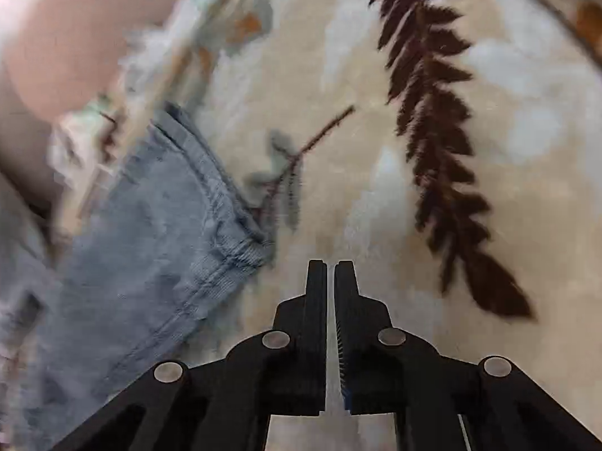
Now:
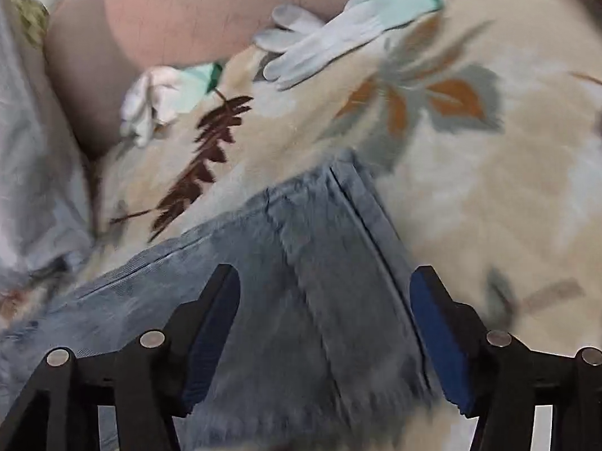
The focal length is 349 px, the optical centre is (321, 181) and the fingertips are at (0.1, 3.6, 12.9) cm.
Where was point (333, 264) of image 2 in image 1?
[165, 188]
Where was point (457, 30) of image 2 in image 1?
out of view
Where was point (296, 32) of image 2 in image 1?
[142, 44]
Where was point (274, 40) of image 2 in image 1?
[129, 57]
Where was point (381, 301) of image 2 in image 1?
[194, 199]
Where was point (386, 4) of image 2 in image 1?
out of view
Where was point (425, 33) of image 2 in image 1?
out of view
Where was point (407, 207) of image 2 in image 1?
[211, 123]
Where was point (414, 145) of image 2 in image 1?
[216, 77]
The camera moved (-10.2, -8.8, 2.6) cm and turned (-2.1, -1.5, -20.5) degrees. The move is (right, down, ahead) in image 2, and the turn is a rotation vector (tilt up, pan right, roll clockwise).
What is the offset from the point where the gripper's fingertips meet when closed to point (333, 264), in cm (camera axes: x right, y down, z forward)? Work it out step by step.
In image 1: (165, 188)
Lens distortion: too large to triangulate
Depth by eye ≈ 20.5 cm
Right of the camera ≈ 0.8 cm
Down from the camera ≈ 5.0 cm
From the fingertips = (right, down, depth) − fingertips = (0.8, 5.0, 20.5) − (0.1, 3.6, 12.9) = (0.7, 1.4, 7.6) cm
Would the fingertips close on that exact spot? no
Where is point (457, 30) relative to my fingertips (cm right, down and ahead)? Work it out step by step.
In image 1: out of view, so can't triangulate
Depth by eye ≈ 25.3 cm
Right of the camera ≈ 11.2 cm
Down from the camera ≈ -12.5 cm
From the fingertips = (right, down, depth) − fingertips = (11.2, -12.5, 25.3) − (0.1, 3.6, 12.9) = (11.1, -16.1, 12.4) cm
Would the fingertips close on that exact spot? no
